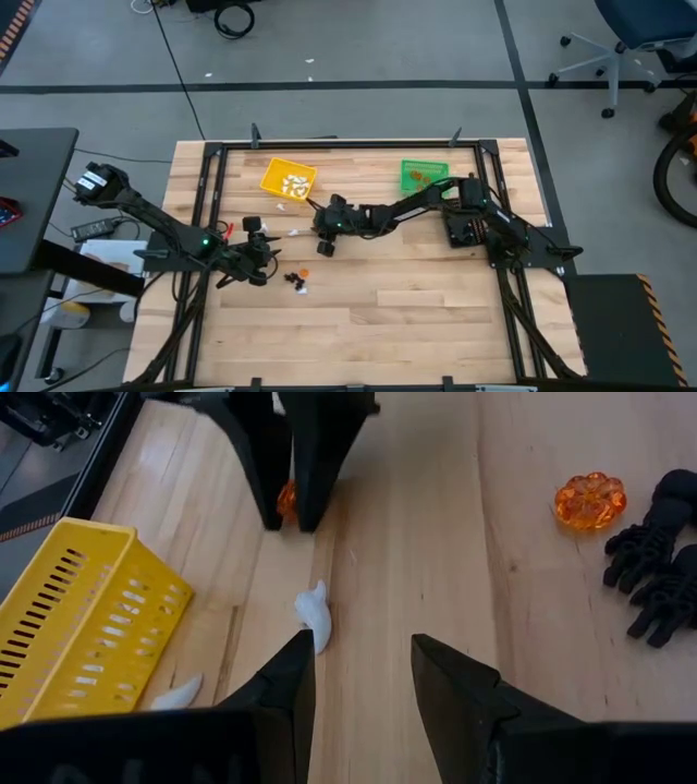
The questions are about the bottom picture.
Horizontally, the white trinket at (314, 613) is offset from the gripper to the left.
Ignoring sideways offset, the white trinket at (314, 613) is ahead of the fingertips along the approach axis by 2.3 in.
